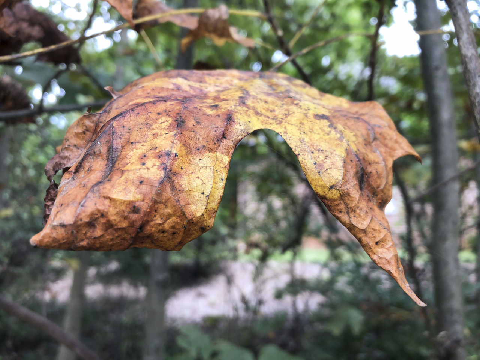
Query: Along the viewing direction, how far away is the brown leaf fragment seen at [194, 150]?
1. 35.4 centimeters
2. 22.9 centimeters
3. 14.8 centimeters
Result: 3.
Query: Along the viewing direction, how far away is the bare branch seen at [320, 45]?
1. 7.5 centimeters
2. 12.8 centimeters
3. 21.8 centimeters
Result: 3.
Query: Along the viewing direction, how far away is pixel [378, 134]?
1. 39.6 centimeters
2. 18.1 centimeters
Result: 2.
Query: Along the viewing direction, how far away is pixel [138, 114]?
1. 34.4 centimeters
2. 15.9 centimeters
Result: 2.
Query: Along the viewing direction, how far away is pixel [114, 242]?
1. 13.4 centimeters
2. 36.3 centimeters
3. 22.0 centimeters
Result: 1.
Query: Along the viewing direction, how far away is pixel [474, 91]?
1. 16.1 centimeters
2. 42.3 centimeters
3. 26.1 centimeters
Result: 1.
